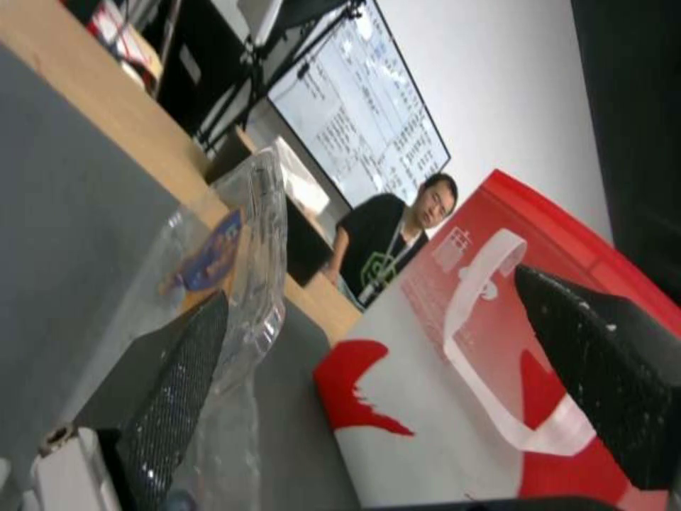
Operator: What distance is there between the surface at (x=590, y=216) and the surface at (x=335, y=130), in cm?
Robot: ~309.3 cm
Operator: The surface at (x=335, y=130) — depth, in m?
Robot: ~2.563 m
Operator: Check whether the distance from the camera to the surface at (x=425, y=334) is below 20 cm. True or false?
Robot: false
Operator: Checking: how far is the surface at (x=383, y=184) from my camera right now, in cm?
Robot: ~290.5 cm
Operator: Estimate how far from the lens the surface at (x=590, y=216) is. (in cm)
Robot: ~379.7 cm
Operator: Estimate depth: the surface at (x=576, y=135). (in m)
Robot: ~3.342 m
